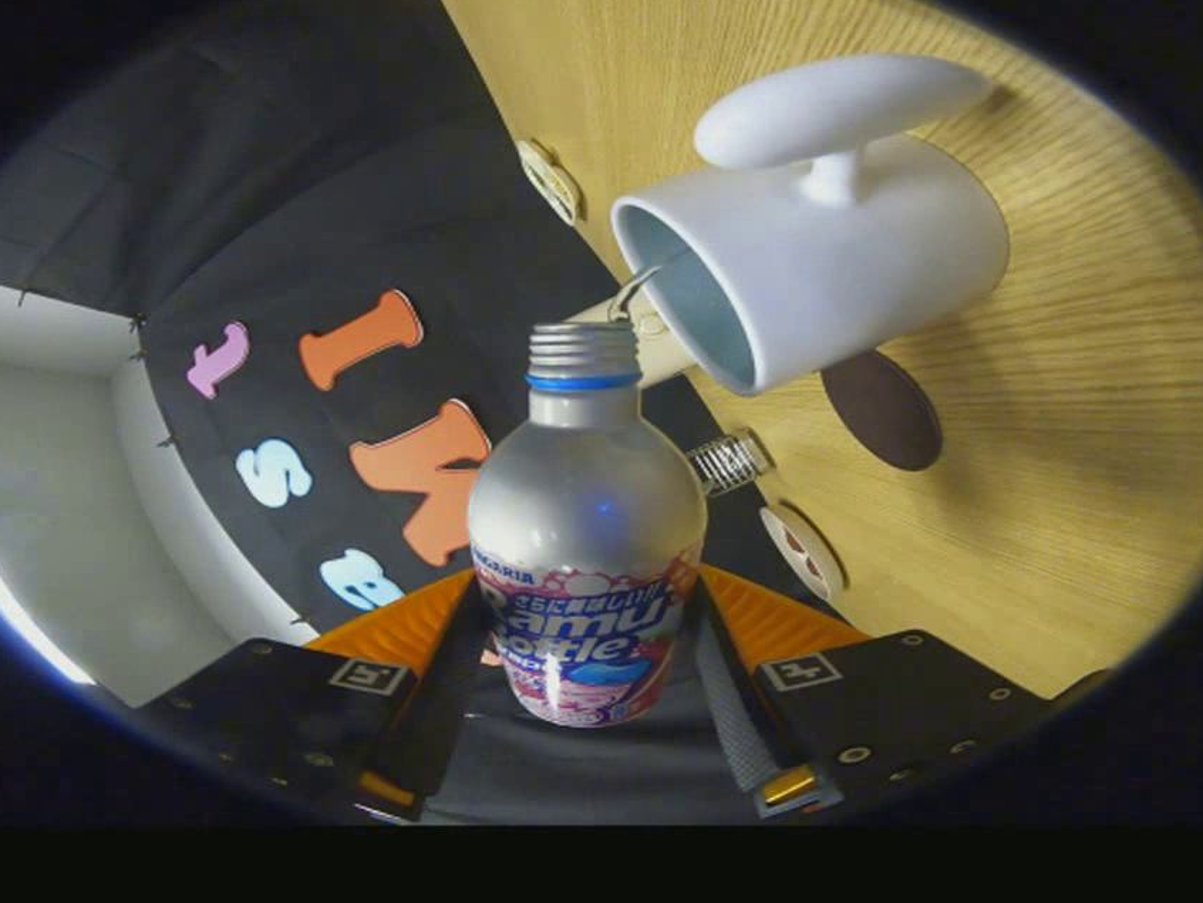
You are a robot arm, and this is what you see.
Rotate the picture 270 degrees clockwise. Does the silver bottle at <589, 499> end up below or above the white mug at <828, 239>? below
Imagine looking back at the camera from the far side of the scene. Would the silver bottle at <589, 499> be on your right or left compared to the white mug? right
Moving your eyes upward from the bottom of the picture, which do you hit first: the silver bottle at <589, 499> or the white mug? the silver bottle
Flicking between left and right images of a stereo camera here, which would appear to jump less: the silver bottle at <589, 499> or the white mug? the silver bottle
